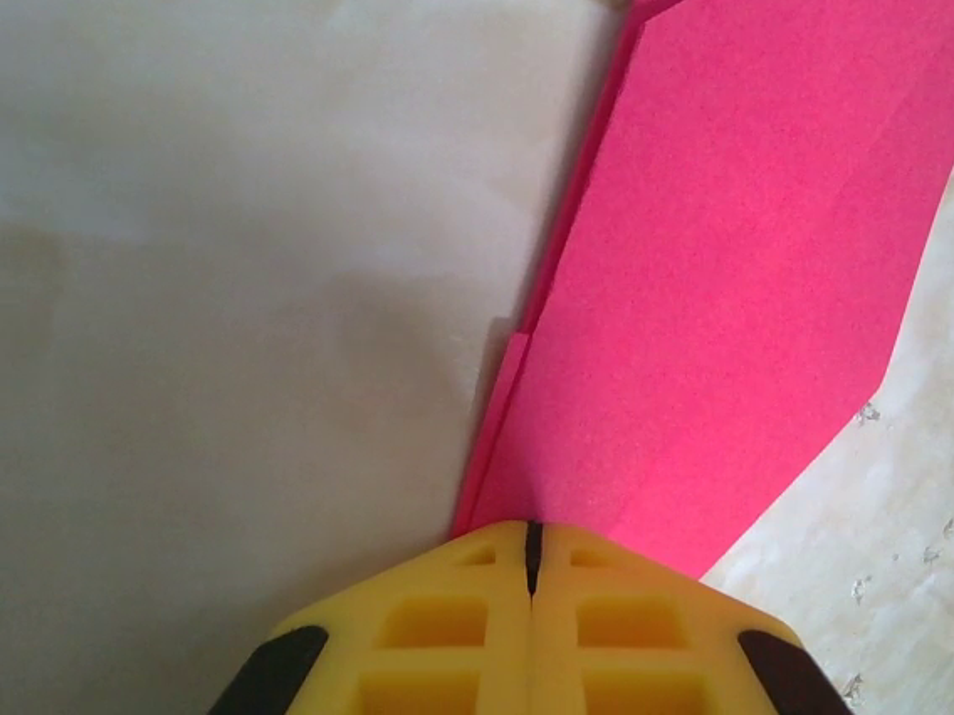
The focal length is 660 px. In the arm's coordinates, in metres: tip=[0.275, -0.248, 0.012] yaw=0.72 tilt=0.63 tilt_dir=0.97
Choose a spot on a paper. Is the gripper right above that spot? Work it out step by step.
Paper: pixel (718, 316)
Where the gripper would land: (523, 550)
Error right in the image ≈ 0.033 m
Error up in the image ≈ 0.031 m
Image right, in the arm's axes = (cos(yaw), sin(yaw)) = (cos(0.72), sin(0.72)) = (0.752, 0.659)
Image up, in the arm's axes = (-sin(yaw), cos(yaw)) = (-0.659, 0.752)
Move = error right × image right + error up × image up = 0.033 × (0.752, 0.659) + 0.031 × (-0.659, 0.752) = (0.004, 0.045) m
Target = tip + move = (0.275, -0.248) + (0.004, 0.045) = (0.279, -0.203) m
Length of the move = √(0.004² + 0.045²) = 0.045 m
Lined up (within 0.02 m)? 0.045 ≥ 0.02, so no
